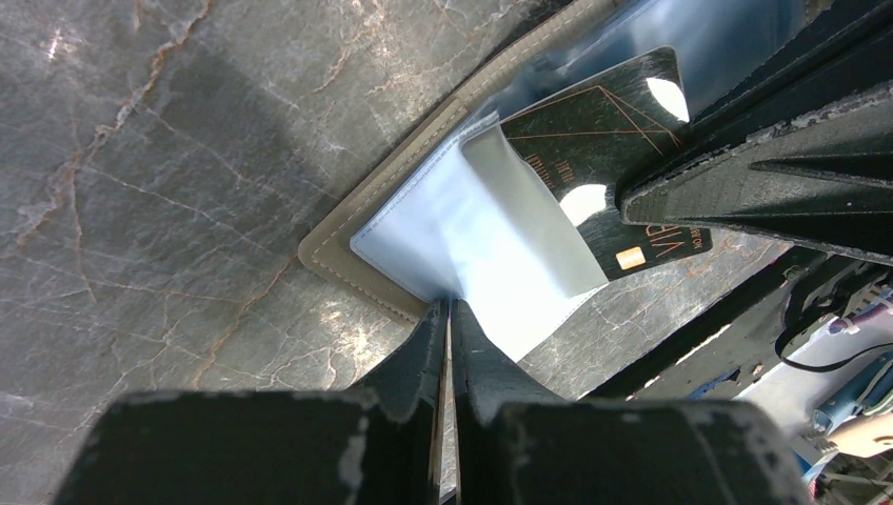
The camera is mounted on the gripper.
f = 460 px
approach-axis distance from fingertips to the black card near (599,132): 20mm
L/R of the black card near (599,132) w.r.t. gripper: right
